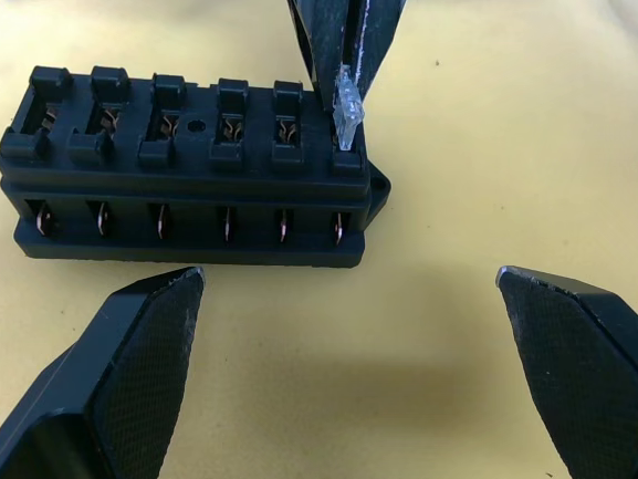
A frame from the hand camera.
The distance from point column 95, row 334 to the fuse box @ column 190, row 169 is 1.9 inches.
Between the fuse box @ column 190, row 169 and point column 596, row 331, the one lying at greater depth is the fuse box @ column 190, row 169.
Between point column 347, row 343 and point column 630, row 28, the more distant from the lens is point column 630, row 28.
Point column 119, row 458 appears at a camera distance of 2.4 inches.
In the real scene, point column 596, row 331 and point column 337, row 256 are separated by 2.4 inches, point to point.
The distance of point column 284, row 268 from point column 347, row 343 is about 1.1 inches.
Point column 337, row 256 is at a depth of 4.5 inches.
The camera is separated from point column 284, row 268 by 4.8 inches.
